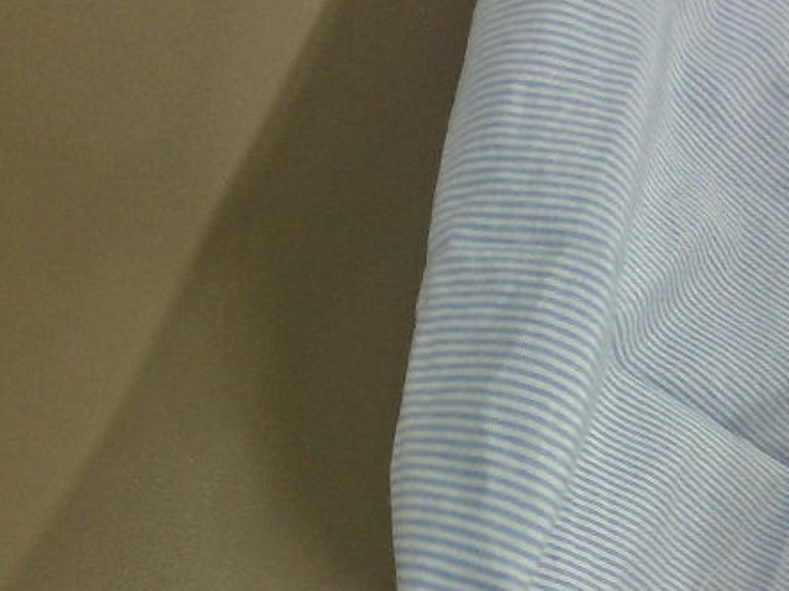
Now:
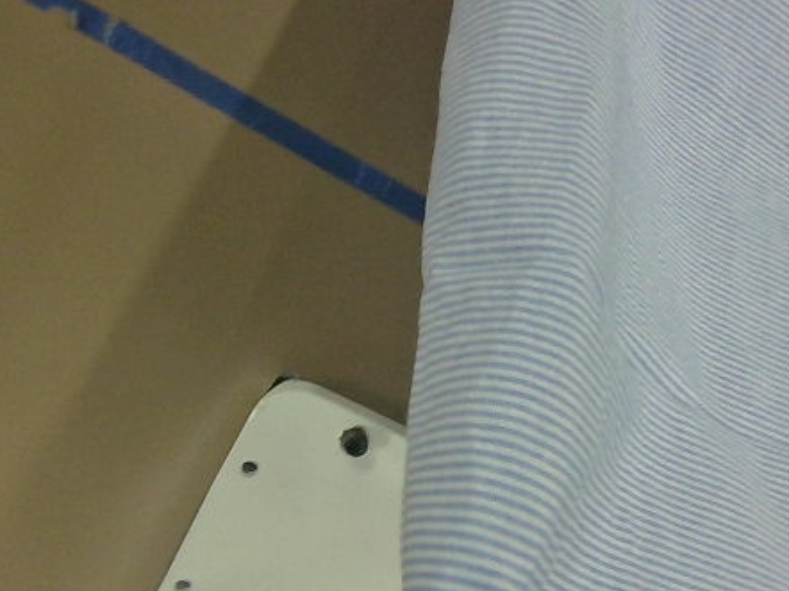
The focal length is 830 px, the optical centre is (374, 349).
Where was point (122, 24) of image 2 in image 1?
out of view
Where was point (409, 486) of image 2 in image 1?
moved
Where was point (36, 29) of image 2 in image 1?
out of view
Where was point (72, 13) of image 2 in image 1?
out of view
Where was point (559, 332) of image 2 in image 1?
moved
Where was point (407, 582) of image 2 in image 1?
moved
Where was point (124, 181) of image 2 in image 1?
out of view
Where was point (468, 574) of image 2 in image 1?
moved
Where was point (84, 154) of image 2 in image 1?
out of view
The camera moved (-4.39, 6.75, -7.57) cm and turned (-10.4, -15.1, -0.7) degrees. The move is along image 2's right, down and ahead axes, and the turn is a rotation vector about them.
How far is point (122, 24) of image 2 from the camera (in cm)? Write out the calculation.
In image 1: out of view, so can't triangulate
Depth by eye ≈ 28.3 cm
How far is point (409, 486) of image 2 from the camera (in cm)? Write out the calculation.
In image 1: it moved, so can't triangulate
Depth by eye ≈ 17.4 cm
